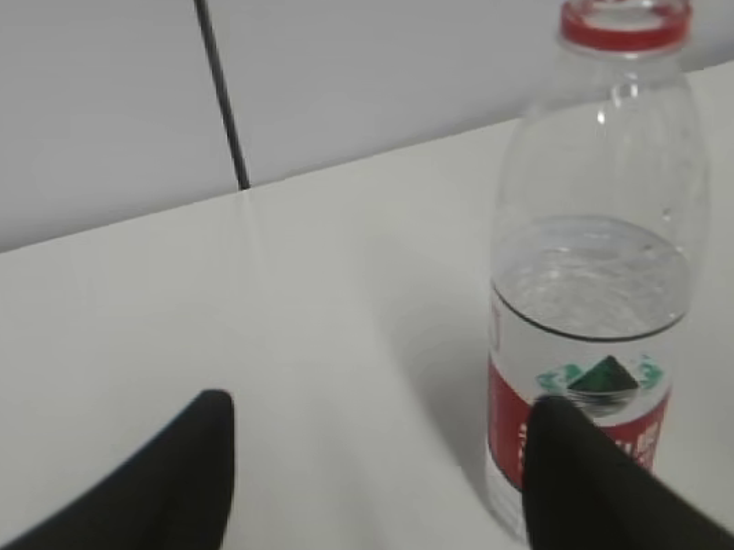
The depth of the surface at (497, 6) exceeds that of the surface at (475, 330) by 14 centimetres.
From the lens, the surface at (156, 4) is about 44 centimetres away.
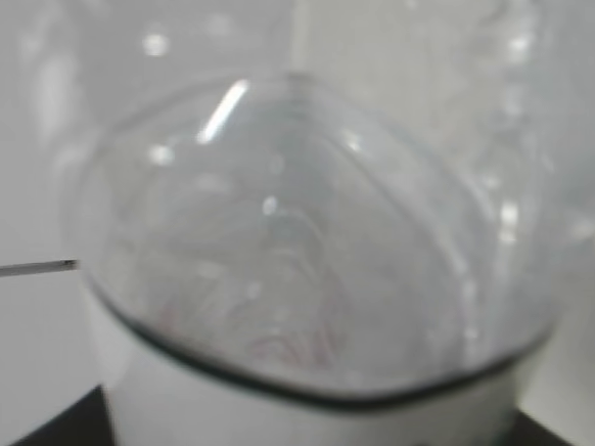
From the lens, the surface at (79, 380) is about 38 centimetres away.
